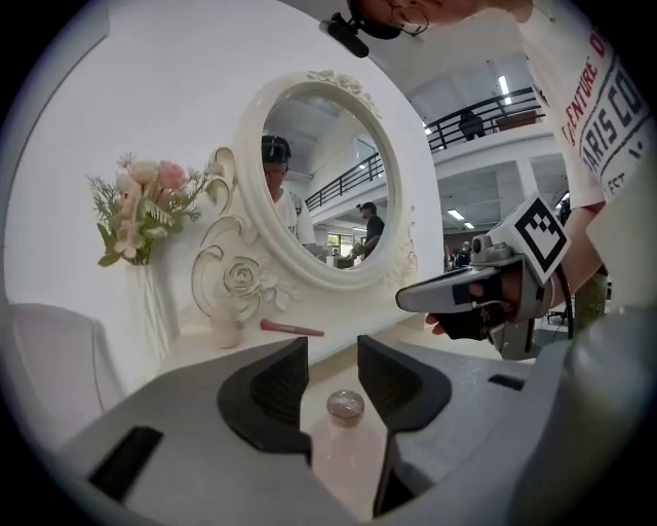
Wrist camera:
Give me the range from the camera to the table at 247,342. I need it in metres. Roughly 0.212 metres.
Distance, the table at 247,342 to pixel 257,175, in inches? Roughly 11.2 inches.
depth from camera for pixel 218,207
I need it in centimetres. Roughly 21.8 centimetres.
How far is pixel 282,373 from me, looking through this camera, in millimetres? Roughly 65 millimetres.
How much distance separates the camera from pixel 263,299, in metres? Roughly 0.266 metres.
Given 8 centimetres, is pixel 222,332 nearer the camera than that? No.
